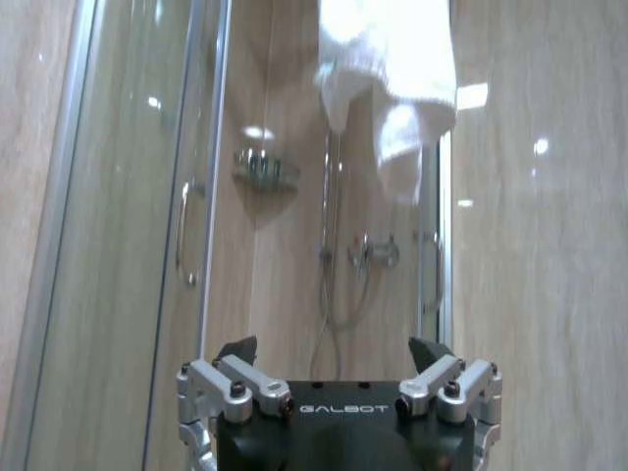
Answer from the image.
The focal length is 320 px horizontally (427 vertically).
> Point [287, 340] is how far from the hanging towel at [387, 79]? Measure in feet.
3.3
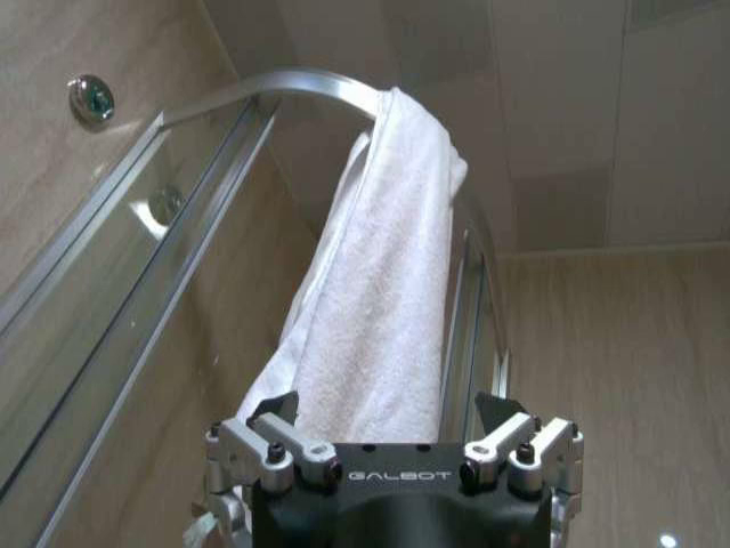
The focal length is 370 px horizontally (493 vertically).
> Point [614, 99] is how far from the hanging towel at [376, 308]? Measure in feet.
3.0
